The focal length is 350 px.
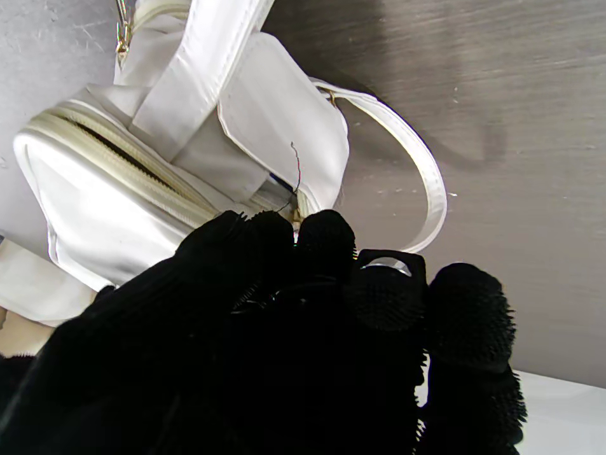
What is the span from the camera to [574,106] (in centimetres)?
15.3

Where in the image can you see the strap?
[430, 175]

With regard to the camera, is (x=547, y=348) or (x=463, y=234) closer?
(x=463, y=234)

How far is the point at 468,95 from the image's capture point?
0.535 ft

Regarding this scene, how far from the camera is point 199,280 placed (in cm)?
8.5

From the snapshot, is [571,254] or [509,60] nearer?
[509,60]

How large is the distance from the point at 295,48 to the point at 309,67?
0.43 inches

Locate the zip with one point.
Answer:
[131, 167]

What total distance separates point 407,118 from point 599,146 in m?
0.083

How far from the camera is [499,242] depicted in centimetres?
24.5

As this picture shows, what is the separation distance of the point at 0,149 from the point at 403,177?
440mm

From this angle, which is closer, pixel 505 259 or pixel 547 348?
pixel 505 259

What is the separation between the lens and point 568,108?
15.5 cm

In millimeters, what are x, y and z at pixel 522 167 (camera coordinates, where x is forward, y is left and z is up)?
(187, -111, 31)

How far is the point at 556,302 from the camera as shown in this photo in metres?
0.287

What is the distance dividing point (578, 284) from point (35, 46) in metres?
0.404

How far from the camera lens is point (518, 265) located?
0.261m

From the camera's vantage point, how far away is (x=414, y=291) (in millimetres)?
104

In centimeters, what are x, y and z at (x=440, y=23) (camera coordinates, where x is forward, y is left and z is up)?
(14.1, -5.3, 7.8)
